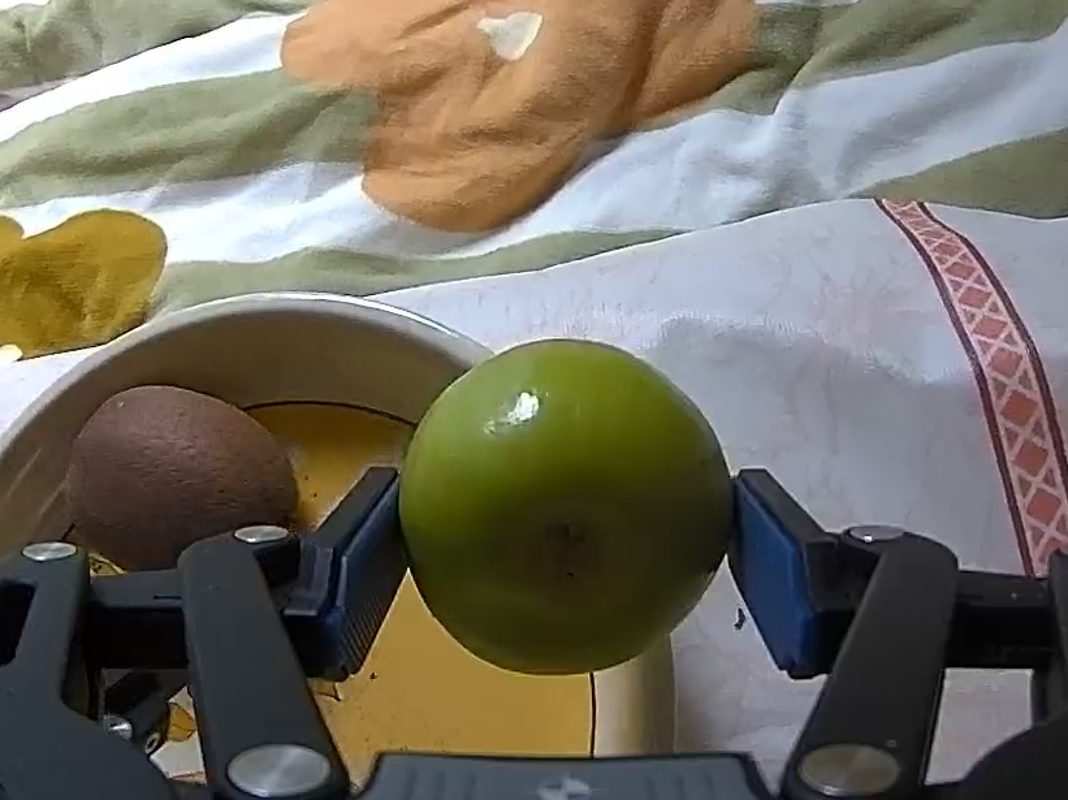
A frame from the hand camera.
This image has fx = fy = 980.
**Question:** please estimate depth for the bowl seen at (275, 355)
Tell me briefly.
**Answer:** Around 243 millimeters.

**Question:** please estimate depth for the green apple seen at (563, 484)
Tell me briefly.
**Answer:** Around 119 millimeters.

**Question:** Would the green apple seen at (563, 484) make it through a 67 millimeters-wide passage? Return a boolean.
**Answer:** true

